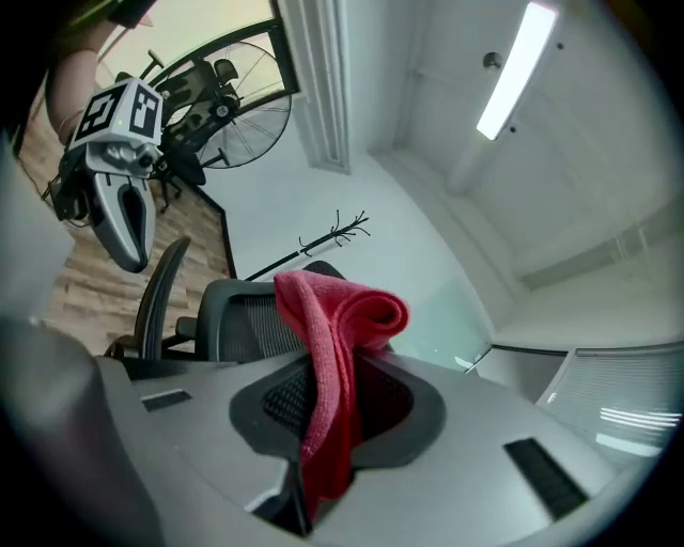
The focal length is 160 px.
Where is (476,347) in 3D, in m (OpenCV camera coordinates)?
(1.403, 0.815, 1.298)

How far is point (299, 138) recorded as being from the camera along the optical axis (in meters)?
1.88

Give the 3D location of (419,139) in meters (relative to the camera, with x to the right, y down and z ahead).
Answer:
(1.244, -2.100, 2.016)

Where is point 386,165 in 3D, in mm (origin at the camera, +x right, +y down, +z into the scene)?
(681, -1613, 2172)

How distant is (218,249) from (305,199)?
132.9cm

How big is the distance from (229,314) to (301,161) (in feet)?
8.93

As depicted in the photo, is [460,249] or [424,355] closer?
[424,355]

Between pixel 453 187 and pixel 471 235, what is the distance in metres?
0.75

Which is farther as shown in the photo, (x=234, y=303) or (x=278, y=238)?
(x=278, y=238)

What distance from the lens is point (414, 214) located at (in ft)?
6.06

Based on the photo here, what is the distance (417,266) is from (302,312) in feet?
5.71

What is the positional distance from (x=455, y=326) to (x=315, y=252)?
1.68 meters

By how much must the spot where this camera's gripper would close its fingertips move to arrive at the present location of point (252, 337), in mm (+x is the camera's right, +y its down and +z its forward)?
(-96, 25, 58)

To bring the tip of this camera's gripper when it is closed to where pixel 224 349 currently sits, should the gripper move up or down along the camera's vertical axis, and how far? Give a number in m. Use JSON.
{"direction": "down", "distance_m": 0.030}

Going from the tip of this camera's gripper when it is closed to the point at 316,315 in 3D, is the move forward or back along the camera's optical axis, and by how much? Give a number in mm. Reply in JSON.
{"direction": "back", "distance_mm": 20}

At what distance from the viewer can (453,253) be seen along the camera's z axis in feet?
5.46

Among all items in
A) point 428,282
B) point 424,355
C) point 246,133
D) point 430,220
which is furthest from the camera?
point 430,220

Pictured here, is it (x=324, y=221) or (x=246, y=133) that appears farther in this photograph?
(x=324, y=221)

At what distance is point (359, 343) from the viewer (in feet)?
0.31

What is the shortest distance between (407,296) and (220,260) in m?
2.23

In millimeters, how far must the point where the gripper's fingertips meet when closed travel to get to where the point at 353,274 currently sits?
1554

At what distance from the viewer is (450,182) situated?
1.90 meters

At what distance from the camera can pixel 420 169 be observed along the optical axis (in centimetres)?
217.6

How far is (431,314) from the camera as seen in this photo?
57.18 inches

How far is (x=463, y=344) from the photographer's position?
1.32 m

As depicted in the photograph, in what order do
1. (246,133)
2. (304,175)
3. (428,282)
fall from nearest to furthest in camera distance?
(246,133) → (428,282) → (304,175)

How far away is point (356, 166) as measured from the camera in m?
2.16
